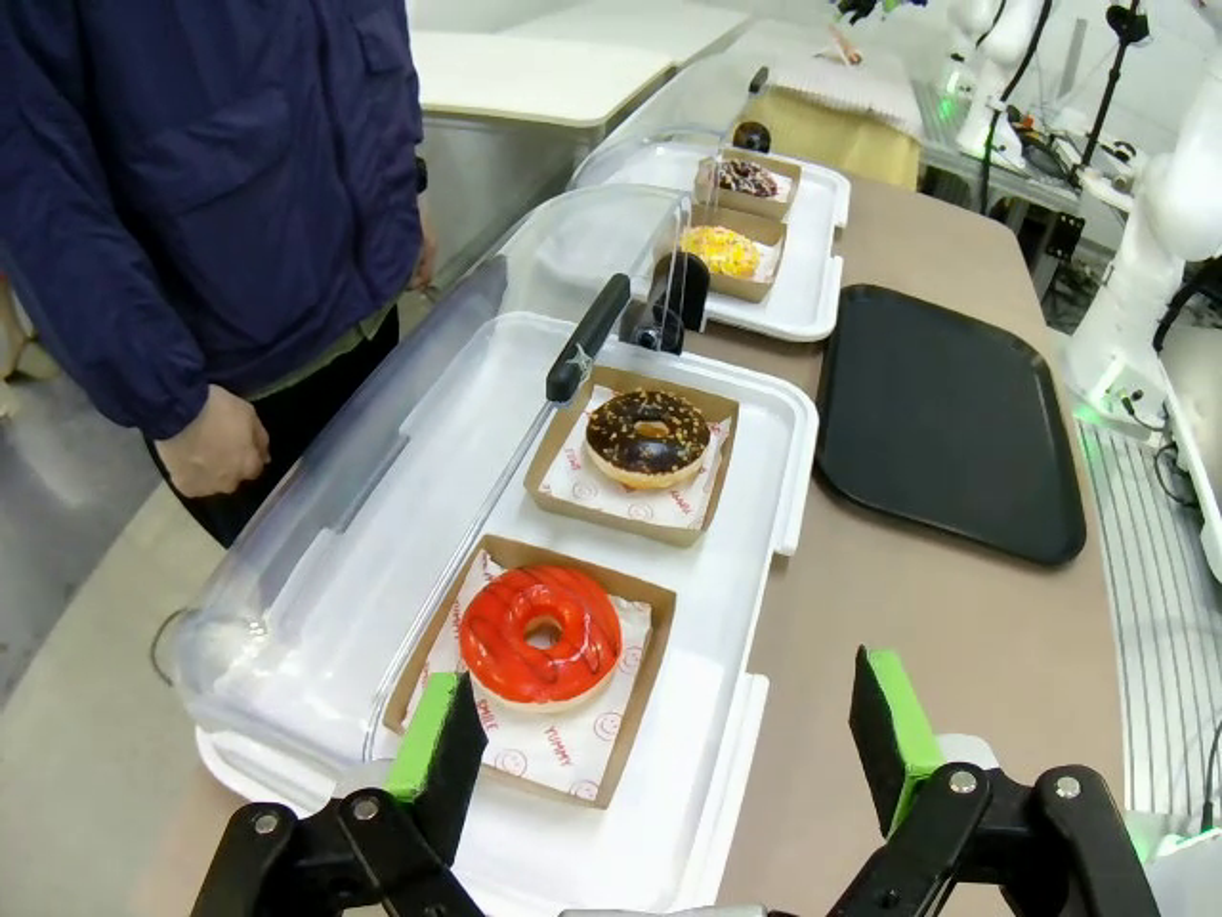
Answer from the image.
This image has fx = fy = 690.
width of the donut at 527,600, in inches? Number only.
3.7
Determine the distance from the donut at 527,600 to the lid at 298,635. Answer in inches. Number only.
6.2
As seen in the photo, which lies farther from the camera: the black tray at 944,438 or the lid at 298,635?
black tray
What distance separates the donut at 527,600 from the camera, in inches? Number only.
15.7
